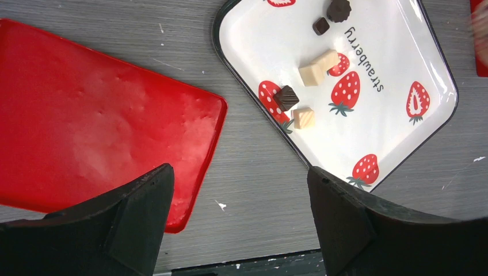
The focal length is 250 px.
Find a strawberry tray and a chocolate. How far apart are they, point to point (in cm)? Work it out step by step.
Strawberry tray: pixel (403, 52), depth: about 36.7 cm
Chocolate: pixel (286, 97), depth: about 32.6 cm
Offset in the image plane: about 19.8 cm
Depth offset = 36.7 - 32.6 = 4.1 cm
Total distance = sqrt(offset in the image plane^2 + depth offset^2) = sqrt(19.8^2 + 4.1^2) = 20.2 cm
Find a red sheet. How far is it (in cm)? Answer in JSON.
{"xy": [103, 115], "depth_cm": 29.2}
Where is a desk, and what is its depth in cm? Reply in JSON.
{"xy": [259, 172], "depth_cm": 36.4}
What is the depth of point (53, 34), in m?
0.256
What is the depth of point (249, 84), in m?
0.321
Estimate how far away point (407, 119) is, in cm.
40.1
